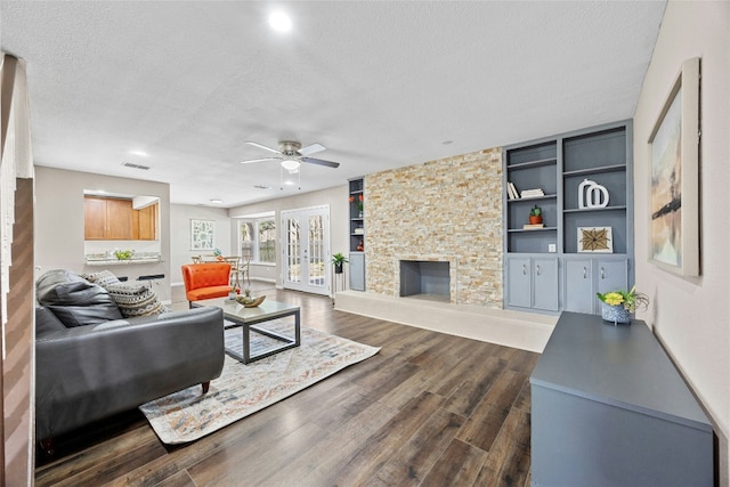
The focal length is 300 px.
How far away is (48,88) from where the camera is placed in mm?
2416

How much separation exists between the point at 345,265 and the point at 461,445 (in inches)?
199

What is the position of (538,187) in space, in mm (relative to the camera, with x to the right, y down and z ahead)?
(2298, -738, 3979)

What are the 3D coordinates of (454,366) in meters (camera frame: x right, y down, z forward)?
(0.87, 1.20, 2.94)

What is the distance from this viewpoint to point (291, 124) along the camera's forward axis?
125 inches

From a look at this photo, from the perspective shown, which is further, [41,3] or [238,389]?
[238,389]

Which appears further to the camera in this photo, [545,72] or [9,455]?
[545,72]

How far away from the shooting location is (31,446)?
4.62 feet

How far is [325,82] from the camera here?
93.9 inches

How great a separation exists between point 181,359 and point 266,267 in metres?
7.52

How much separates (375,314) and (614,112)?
387 cm

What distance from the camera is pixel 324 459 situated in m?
1.70

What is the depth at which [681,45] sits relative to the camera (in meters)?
1.37

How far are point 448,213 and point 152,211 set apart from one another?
248 inches

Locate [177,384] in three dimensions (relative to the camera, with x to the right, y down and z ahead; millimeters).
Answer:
(-1311, 988, 2104)

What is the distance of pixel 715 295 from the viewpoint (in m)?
0.99

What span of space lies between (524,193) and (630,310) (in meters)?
2.21

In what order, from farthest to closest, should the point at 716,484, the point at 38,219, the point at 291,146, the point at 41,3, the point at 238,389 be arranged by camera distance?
1. the point at 38,219
2. the point at 291,146
3. the point at 238,389
4. the point at 41,3
5. the point at 716,484

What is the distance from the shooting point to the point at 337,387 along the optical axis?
2518 millimetres

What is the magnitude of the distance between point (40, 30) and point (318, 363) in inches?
121

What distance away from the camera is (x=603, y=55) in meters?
2.07

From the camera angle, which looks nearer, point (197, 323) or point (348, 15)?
point (348, 15)

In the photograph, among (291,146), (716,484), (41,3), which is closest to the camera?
(716,484)
